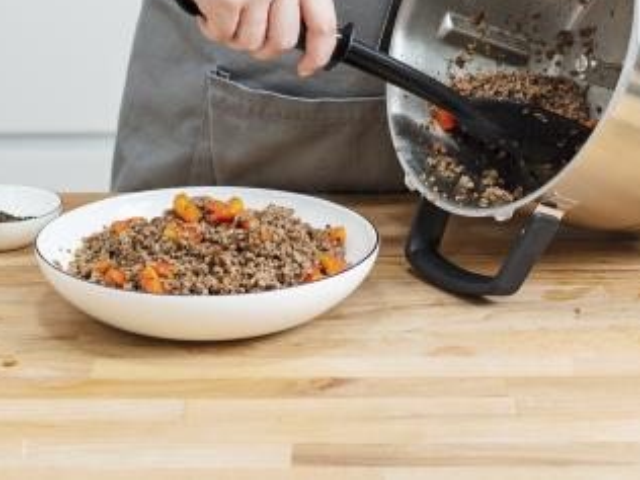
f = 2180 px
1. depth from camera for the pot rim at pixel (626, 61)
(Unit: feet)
Around 4.5 feet.
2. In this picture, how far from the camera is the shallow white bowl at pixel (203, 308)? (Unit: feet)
About 4.4 feet from the camera.
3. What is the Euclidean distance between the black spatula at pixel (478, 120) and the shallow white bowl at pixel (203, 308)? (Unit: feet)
That's roughly 0.8 feet.
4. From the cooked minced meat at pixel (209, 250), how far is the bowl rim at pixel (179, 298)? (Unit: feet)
About 0.3 feet.
